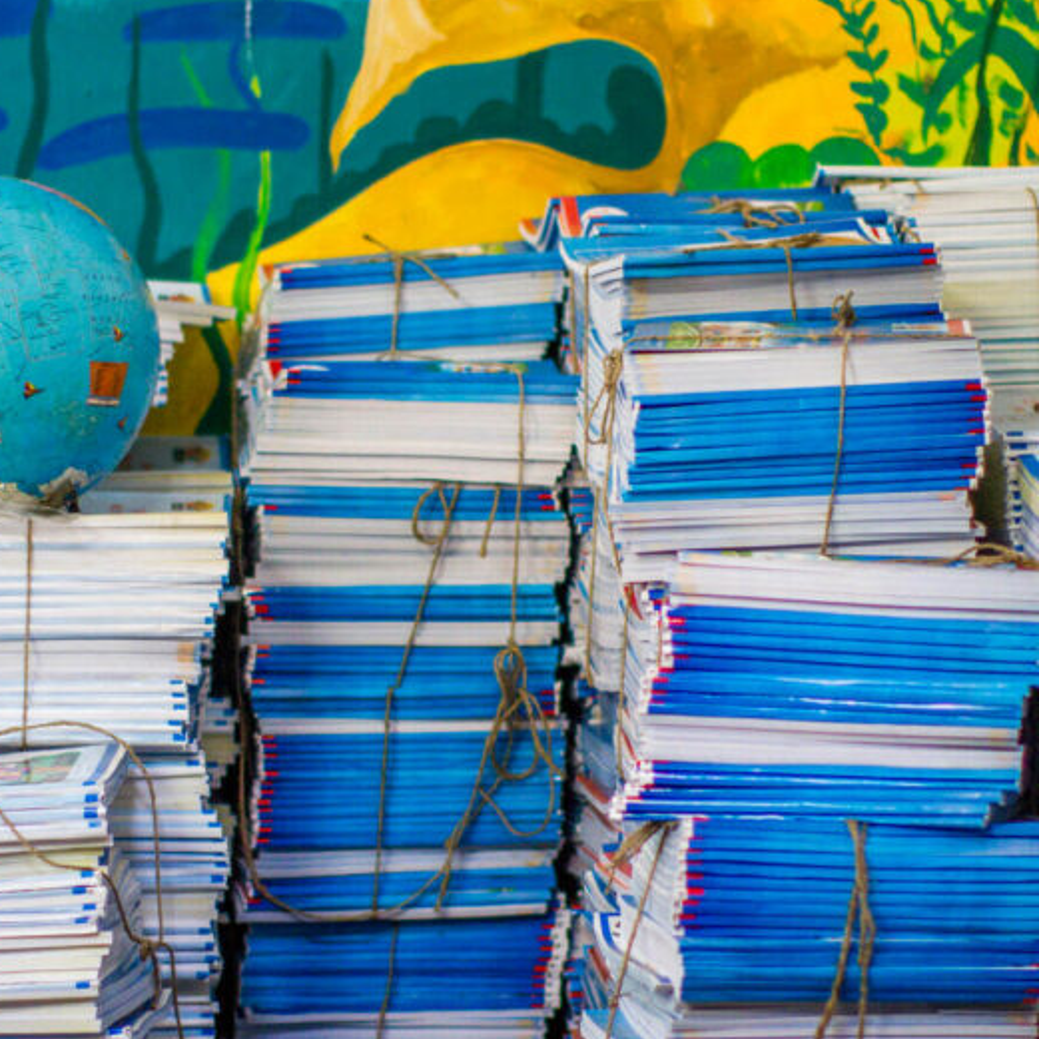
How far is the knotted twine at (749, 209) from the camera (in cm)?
371.7
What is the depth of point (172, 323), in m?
4.035
